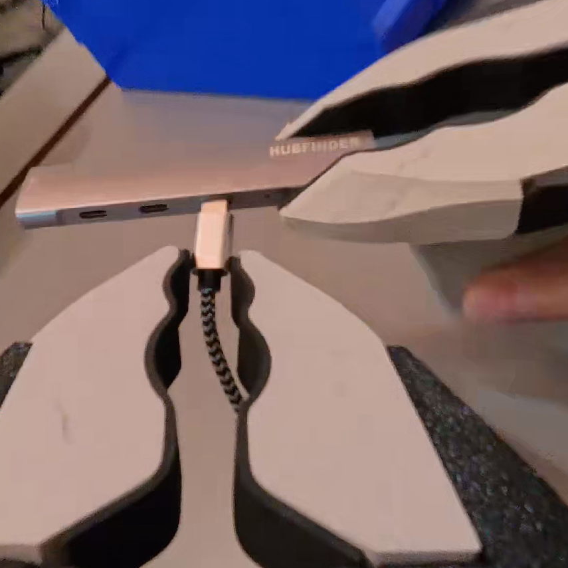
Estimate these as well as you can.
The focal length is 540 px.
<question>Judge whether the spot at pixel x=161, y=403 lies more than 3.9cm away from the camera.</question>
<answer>Yes.</answer>
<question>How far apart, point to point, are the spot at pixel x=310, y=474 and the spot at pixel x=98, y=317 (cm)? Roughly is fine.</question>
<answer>5cm.</answer>
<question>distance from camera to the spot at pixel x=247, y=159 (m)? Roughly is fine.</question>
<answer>0.15m.</answer>
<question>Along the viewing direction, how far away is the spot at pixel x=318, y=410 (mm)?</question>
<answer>82mm.</answer>
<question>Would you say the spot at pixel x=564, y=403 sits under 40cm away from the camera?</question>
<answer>Yes.</answer>
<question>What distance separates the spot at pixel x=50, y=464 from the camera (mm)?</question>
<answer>67mm.</answer>
